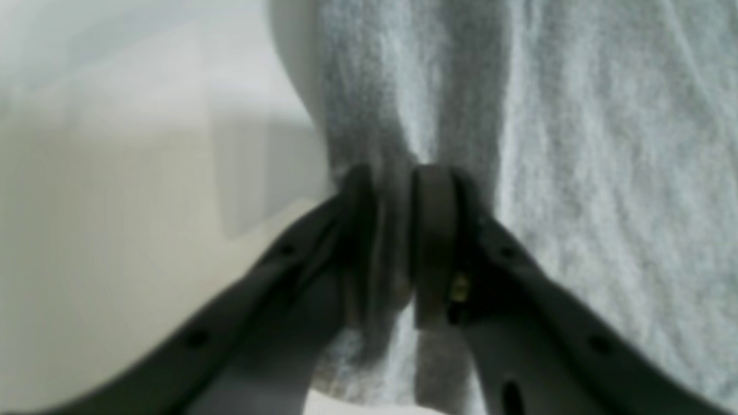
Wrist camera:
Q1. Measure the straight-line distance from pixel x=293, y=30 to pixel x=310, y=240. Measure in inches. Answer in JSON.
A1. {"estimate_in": 2.7}

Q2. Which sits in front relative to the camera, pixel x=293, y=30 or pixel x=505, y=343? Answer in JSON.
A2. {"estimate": "pixel x=505, y=343"}

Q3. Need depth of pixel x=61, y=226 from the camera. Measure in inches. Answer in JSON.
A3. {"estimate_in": 4.0}

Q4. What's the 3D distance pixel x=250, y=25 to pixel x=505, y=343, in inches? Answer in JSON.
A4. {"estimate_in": 4.4}

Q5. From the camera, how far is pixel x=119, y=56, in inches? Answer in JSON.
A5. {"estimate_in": 4.3}

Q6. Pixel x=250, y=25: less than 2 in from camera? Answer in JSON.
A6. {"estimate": false}

